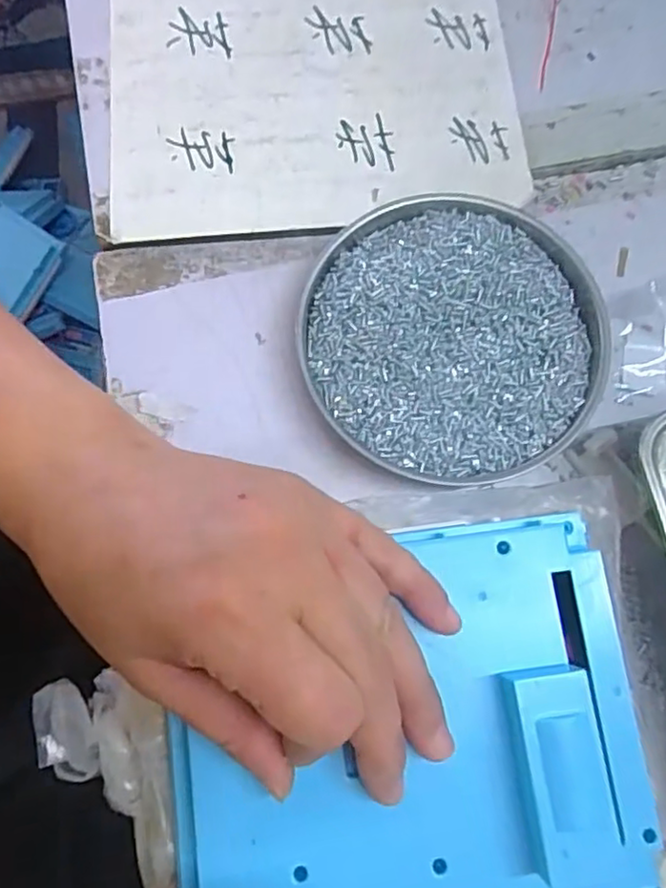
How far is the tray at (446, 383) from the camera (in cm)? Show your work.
Edges: (296, 341), (611, 341)
True size ≈ 14.6 cm
Size in pixels = 611 - 296 = 315 px
Focal length ≈ 650 px
Distance from the camera = focal length · true size / size in pixels = 650 · 14.6 / 315 = 30.1 cm
